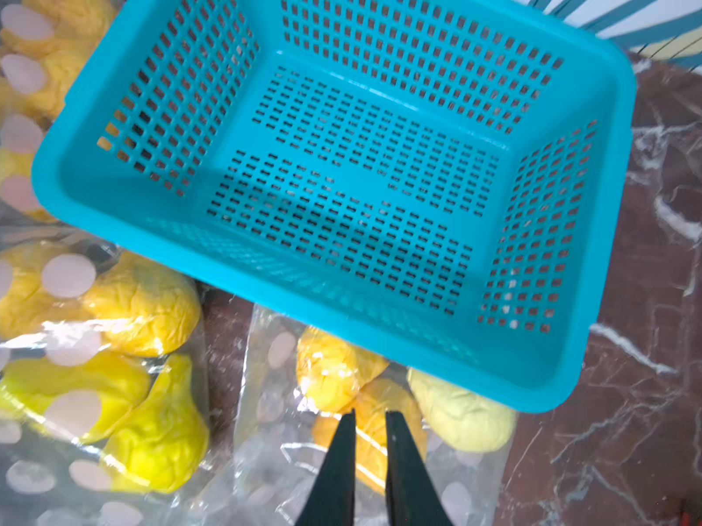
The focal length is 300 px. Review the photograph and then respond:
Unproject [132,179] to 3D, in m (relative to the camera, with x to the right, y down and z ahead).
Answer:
(-0.166, -0.060, 0.236)

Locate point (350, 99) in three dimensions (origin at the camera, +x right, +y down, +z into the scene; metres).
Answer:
(0.001, -0.164, 0.316)

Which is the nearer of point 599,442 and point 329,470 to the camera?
point 329,470

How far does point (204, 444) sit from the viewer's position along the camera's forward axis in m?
0.234

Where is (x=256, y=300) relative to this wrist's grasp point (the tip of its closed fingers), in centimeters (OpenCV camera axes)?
(-6.1, -2.9, 8.1)

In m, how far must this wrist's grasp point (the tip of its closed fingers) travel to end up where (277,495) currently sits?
0.209

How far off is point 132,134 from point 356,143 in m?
0.187

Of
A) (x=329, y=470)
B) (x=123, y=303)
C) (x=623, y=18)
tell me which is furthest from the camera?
(x=623, y=18)

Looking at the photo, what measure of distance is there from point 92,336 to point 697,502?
20.46 inches

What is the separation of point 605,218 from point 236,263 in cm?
24.7

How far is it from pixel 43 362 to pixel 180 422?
88 mm

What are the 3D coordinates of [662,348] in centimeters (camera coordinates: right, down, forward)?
(31.7, 8.1, 28.1)

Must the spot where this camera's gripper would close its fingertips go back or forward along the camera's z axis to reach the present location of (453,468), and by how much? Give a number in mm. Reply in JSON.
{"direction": "forward", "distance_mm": 114}

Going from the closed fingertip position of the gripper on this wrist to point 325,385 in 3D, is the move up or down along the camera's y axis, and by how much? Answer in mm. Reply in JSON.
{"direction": "down", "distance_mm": 33}

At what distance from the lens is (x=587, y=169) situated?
0.210m

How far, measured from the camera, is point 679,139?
0.320 meters

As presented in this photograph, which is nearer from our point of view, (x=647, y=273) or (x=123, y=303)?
(x=123, y=303)

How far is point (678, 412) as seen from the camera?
0.271 m

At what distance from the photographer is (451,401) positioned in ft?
0.692

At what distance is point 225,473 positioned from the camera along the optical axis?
26.1 cm

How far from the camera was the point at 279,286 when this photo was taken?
0.597 ft

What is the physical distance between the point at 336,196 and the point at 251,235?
89mm

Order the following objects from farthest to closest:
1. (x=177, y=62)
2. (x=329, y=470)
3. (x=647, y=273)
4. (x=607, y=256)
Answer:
(x=647, y=273), (x=177, y=62), (x=607, y=256), (x=329, y=470)

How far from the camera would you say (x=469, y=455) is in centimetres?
21.1

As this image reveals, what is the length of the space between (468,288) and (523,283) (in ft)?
0.189

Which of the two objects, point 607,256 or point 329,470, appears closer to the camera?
point 329,470

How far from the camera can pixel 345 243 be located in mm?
290
